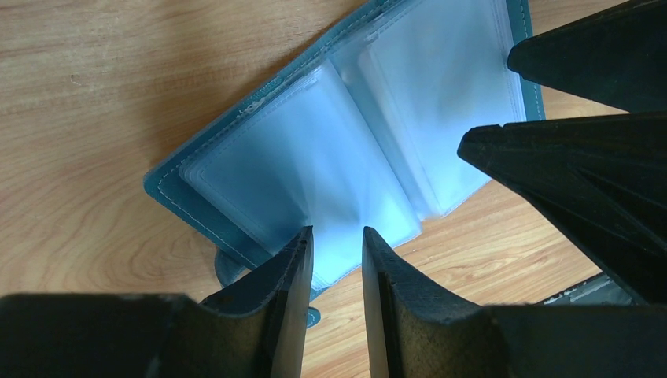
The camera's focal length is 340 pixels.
which farther the point at (612, 96) vs the point at (399, 286): The point at (612, 96)
farther object (the point at (130, 57) | the point at (289, 345)): The point at (130, 57)
the point at (225, 148) z-depth: 111 millimeters
